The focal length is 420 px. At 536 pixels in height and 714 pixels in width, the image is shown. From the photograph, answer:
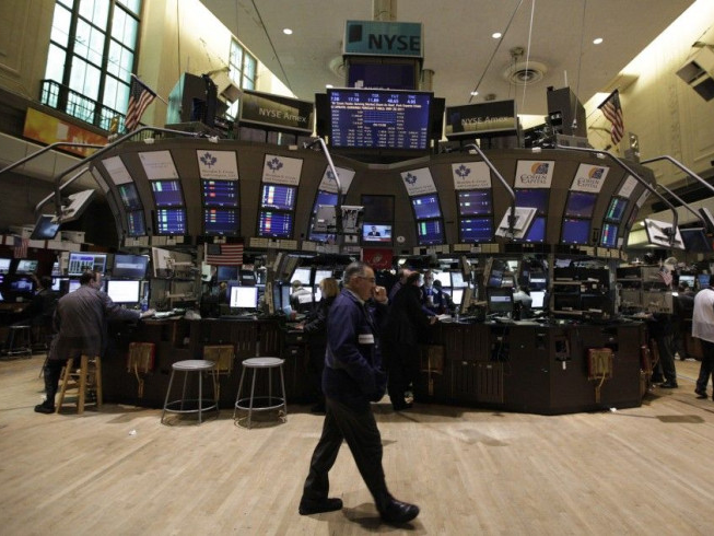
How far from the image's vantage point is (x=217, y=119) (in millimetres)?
6902

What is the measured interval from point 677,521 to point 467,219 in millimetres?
4597

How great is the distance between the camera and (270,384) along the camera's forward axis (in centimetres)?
474

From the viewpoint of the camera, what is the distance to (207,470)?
3222mm

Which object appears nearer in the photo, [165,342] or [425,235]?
[165,342]

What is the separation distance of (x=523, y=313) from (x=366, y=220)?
2851 millimetres

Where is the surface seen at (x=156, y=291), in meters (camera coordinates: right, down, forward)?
(-2.80, 0.33, 5.97)

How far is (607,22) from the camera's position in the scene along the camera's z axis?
9.66 meters

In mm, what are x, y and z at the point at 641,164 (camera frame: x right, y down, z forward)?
(4701, -1707, 6688)

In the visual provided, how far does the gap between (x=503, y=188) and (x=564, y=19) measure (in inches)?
254

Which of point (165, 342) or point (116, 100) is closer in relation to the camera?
point (165, 342)

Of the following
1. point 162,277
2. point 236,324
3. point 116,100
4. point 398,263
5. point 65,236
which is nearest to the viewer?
point 236,324

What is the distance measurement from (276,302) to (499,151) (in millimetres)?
3908

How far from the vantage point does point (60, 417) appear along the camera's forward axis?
4589 millimetres

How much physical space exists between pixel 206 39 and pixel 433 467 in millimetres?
15605

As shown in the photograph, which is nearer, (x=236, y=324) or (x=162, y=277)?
(x=236, y=324)

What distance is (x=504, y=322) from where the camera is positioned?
198 inches

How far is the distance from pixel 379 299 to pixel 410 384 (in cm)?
197

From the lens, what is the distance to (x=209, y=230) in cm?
599

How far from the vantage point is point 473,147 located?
17.8 ft

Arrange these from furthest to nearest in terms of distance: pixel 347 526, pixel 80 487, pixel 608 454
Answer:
1. pixel 608 454
2. pixel 80 487
3. pixel 347 526

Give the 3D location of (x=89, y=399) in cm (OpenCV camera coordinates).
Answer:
(-325, 160, 521)

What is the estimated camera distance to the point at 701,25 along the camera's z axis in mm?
11196
